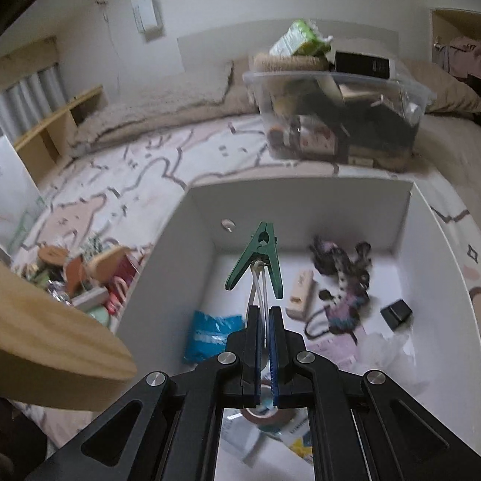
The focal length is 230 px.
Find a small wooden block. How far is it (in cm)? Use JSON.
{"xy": [301, 294], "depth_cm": 24.8}
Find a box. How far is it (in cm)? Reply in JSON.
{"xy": [444, 281], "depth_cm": 15.0}
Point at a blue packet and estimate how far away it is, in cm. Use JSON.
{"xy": [209, 333], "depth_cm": 23.8}
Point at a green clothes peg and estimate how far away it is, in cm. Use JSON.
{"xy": [259, 254], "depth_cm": 13.7}
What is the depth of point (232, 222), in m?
0.293
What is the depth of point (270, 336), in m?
0.097
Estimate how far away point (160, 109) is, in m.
0.717
